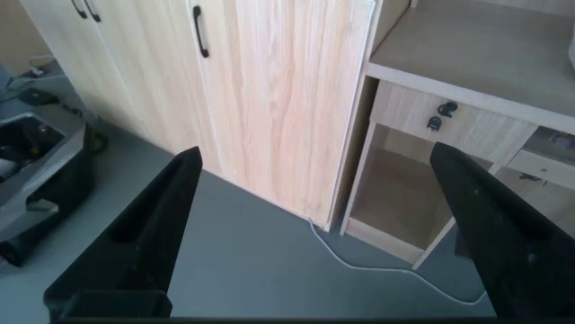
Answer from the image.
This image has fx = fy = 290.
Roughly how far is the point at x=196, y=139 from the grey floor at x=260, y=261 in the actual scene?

46.1 cm

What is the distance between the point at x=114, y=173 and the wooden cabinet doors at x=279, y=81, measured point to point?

86.6 cm

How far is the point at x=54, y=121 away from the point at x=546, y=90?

135.4 cm

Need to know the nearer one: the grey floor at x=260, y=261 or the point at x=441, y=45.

the point at x=441, y=45

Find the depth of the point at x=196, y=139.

97.4 cm

